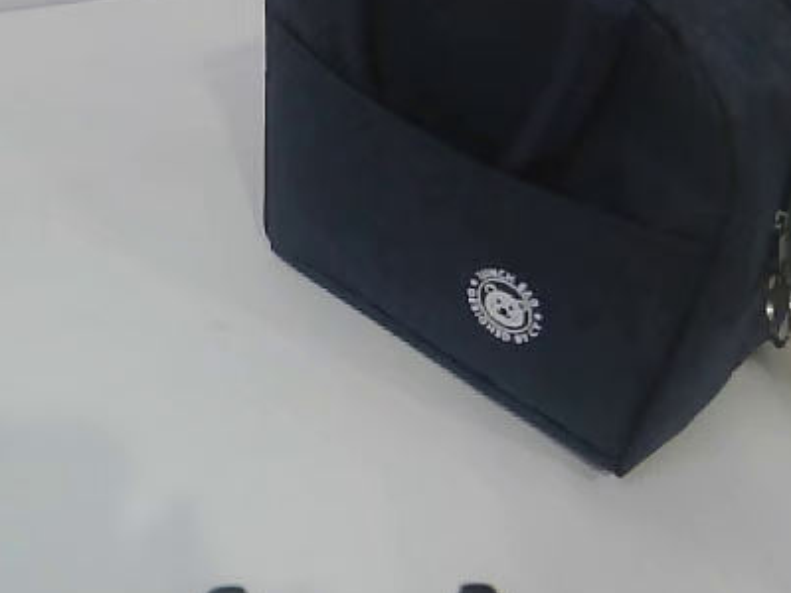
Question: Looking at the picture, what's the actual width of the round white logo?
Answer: 1.3 in

